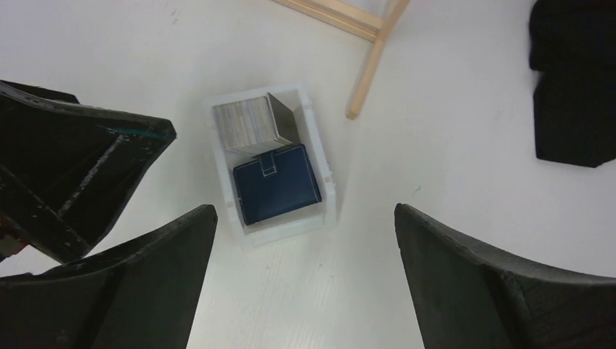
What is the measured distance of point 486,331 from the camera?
7.4 centimetres

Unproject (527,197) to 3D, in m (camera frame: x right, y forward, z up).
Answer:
(0.331, 0.468, -0.033)

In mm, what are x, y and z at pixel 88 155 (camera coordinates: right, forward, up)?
(-94, 135, 9)

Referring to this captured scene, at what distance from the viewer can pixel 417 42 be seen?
49.0 cm

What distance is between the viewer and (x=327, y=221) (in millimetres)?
425

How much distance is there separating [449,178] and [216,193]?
33.1cm

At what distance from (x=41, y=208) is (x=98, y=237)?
27 millimetres

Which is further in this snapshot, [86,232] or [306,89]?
[306,89]

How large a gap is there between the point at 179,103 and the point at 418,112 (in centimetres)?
34.3

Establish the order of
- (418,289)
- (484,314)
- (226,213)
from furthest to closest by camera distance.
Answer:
(226,213), (418,289), (484,314)

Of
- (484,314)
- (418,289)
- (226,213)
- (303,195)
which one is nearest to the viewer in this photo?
(484,314)

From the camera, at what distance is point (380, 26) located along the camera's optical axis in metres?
0.443

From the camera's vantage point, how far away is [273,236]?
39.0 centimetres

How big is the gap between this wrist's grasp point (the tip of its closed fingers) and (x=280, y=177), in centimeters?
23.8

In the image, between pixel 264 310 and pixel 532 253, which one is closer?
pixel 264 310

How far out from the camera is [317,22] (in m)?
0.473

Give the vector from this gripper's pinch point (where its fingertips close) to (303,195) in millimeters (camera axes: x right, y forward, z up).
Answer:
(-2, 226, -7)

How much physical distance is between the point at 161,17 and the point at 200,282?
447mm

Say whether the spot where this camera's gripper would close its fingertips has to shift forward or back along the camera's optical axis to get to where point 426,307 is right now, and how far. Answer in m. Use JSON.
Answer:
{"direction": "back", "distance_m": 0.038}

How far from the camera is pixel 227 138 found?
0.348 metres

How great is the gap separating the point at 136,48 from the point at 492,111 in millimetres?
534

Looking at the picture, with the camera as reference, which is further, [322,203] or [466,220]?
[466,220]

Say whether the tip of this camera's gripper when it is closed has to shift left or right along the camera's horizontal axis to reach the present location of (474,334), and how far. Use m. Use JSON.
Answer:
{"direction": "right", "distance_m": 0.045}

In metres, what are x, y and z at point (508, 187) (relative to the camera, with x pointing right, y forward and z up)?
(0.303, 0.467, -0.018)

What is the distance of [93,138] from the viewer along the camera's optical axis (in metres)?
0.135

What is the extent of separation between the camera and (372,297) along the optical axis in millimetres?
416

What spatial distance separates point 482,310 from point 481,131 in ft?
1.545
